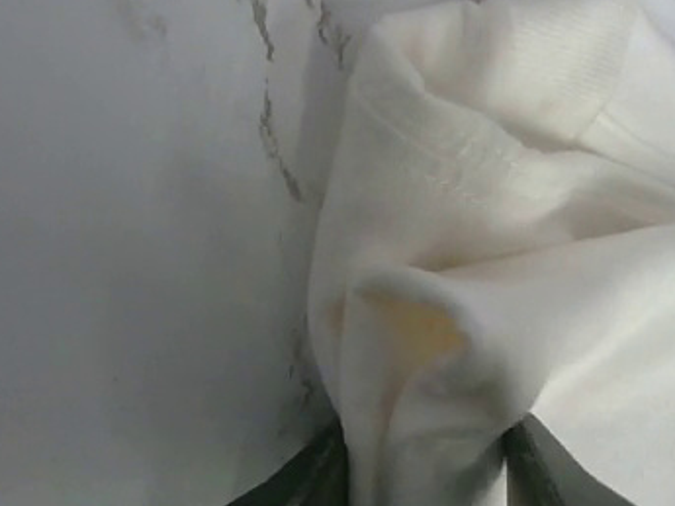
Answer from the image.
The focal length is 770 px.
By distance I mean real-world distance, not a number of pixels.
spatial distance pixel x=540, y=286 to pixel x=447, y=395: 2.9 centimeters
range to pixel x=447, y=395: 12.9 centimeters
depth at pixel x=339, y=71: 11.8 centimeters
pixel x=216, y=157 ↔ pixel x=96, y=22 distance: 2.3 centimeters
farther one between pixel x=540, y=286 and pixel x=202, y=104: pixel x=540, y=286
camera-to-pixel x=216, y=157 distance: 11.2 centimeters
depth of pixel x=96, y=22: 9.7 centimeters
